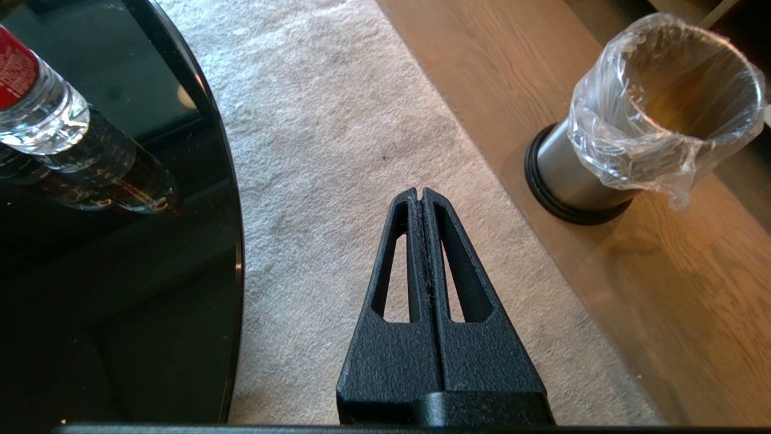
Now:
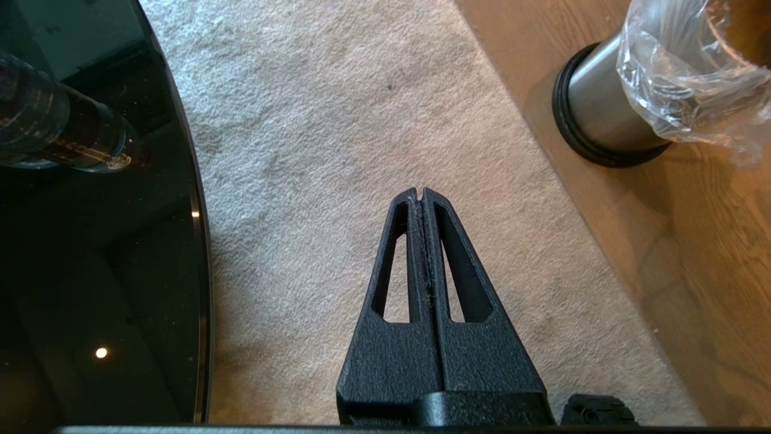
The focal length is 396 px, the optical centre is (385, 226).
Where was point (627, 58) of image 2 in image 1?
[576, 128]
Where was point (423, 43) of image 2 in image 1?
[412, 122]
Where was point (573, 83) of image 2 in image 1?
[541, 154]
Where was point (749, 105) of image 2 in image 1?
[672, 161]
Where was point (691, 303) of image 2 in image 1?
[668, 349]
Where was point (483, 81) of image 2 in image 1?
[464, 152]
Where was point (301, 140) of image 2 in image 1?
[306, 202]
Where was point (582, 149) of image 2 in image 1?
[554, 209]
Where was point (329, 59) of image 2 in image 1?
[332, 135]
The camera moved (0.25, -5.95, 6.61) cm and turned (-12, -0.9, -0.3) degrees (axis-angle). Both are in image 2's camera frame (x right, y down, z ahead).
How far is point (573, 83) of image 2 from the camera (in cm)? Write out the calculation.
Same point in image 1: (541, 154)
Lens distortion: small
Corrected for the turn = (541, 154) rotated by (12, 0.9, 0.3) degrees = (559, 64)
Parallax in y = 64 − 83 = -19 px
Pixels from centre = 64 − 226 = -162 px
Depth = (focal length × move down − pixels from centre × move ahead) ÷ parallax = (396 × (-5.95) − (-162) × 6.61) ÷ (-19) = (-2356.2 − (-1070.82)) ÷ (-19) = -1285.38 ÷ (-19) = 67.7 cm
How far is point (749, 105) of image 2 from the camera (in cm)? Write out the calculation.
Same point in image 1: (672, 161)
Lens distortion: small
Corrected for the turn = (672, 161) rotated by (12, 0.9, 0.3) degrees = (700, 72)
Parallax in x = 700 − 749 = -49 px
Pixels from centre = 700 − 385 = 315 px
Depth = (focal length × move right − pixels from centre × move ahead) ÷ parallax = (396 × 0.25 − 315 × 6.61) ÷ (-49) = (99 − 2082.15) ÷ (-49) = -1983.15 ÷ (-49) = 40.5 cm
